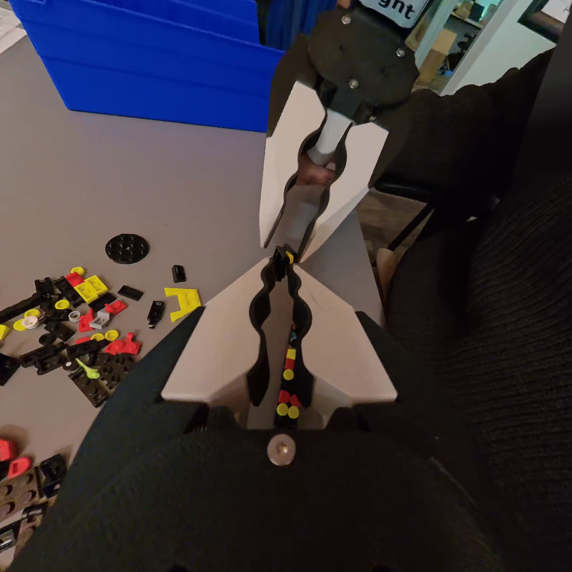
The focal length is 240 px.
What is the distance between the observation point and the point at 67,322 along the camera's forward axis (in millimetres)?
170

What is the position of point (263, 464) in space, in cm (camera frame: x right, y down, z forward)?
(-0.4, 3.6, 4.8)

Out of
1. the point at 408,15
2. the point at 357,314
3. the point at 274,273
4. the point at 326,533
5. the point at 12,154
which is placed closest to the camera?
the point at 326,533

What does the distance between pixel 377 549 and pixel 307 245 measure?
0.129m

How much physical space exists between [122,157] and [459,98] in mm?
381

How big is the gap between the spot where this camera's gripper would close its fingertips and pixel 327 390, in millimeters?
96

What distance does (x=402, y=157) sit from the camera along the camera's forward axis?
281 mm

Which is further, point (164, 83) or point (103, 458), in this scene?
point (164, 83)

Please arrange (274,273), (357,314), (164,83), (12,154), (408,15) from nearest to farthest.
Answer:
(357,314)
(274,273)
(408,15)
(12,154)
(164,83)

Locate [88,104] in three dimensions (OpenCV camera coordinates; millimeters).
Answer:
(-236, -216, 287)

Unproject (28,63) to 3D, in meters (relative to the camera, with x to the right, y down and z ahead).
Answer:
(-0.338, -0.293, 0.315)

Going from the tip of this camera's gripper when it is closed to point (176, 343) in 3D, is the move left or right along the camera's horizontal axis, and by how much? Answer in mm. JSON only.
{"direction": "left", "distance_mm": 36}

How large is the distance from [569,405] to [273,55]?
1.397 feet

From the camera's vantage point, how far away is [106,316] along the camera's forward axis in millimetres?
174

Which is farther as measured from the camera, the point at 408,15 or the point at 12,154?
the point at 12,154

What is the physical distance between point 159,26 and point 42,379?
1.109ft

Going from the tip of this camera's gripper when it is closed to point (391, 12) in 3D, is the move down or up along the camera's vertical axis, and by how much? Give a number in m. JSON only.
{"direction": "up", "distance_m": 0.153}

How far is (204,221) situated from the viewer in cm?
25.2

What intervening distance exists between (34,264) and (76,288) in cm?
4.2

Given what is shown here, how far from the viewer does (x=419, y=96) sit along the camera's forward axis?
0.264 meters

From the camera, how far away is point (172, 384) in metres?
0.067

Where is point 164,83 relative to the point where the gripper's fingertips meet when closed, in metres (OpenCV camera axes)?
(-0.147, -0.229, 0.136)

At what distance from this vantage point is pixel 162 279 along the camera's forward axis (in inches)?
8.13

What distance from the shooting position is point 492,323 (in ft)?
0.587

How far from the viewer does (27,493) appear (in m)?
0.121

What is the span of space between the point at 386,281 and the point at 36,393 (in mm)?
336

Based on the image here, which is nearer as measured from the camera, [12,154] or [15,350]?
[15,350]
